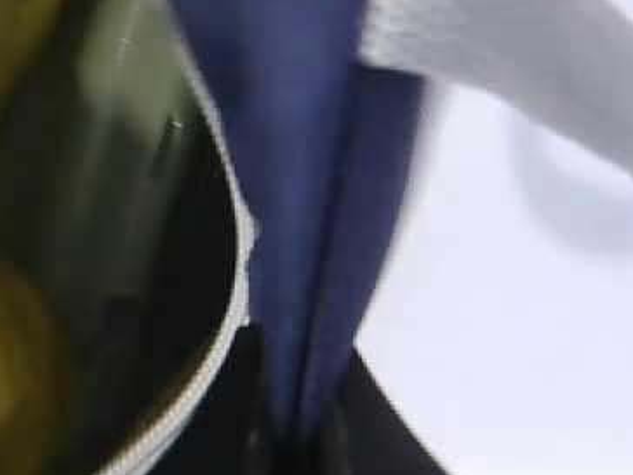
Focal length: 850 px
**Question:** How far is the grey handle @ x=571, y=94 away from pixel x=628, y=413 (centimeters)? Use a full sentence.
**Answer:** Going straight from the grey handle @ x=571, y=94 to pixel x=628, y=413 covers 8.7 cm.

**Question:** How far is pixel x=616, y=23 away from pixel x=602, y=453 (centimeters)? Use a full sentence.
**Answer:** Going straight from pixel x=616, y=23 to pixel x=602, y=453 covers 11.6 cm.

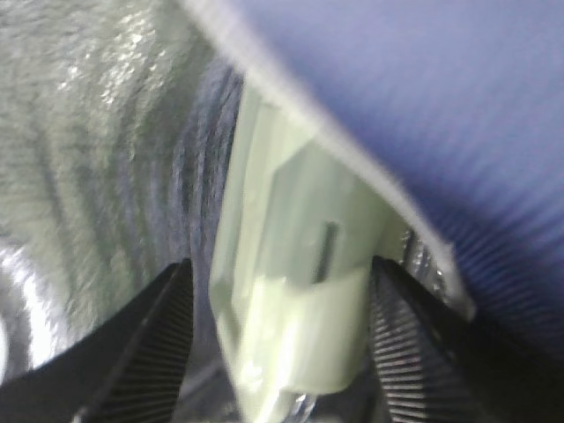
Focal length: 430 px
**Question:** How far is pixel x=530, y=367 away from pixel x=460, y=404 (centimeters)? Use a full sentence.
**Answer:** Going straight from pixel x=530, y=367 to pixel x=460, y=404 covers 1.5 cm.

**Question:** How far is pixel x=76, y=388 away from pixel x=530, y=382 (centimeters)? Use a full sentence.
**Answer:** Going straight from pixel x=76, y=388 to pixel x=530, y=382 covers 6.7 cm.

